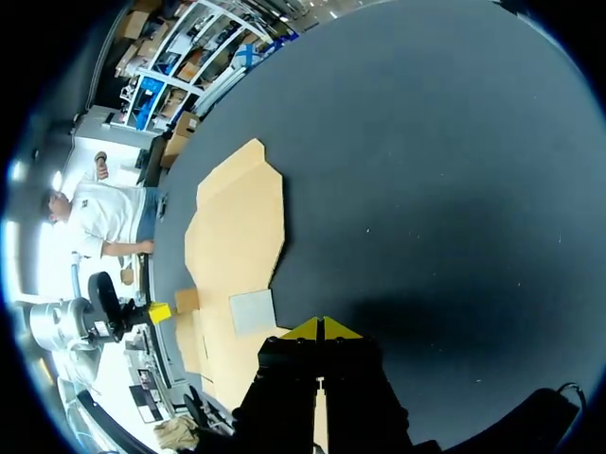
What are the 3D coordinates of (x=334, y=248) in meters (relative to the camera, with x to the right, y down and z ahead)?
(0.013, 0.004, 0.150)

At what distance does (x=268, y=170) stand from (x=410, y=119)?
149 mm

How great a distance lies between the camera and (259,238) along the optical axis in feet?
0.641

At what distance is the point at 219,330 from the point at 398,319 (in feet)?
0.787

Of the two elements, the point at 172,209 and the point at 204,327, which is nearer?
the point at 204,327

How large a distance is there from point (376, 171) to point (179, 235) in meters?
0.424

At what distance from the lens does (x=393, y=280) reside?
0.123 metres

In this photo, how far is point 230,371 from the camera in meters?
0.223

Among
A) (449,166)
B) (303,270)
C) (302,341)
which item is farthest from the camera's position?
(303,270)

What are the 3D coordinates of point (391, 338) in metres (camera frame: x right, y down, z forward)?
(0.050, 0.065, 0.118)

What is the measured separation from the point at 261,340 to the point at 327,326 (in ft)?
0.426

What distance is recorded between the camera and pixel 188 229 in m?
0.322

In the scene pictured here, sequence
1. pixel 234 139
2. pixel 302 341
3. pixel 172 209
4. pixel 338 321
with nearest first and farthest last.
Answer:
pixel 302 341
pixel 338 321
pixel 234 139
pixel 172 209

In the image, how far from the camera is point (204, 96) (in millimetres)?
1695

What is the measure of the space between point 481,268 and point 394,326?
0.227 ft

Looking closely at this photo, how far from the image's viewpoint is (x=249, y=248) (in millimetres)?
205

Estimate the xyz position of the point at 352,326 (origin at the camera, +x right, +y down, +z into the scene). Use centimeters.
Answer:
(2.5, 6.2, 13.5)

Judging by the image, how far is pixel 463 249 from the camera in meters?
0.099

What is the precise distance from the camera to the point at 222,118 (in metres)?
0.316

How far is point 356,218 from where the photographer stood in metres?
0.142

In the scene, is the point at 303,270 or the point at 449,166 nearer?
the point at 449,166

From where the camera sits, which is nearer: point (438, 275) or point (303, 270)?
point (438, 275)

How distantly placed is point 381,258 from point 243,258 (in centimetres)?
14.8
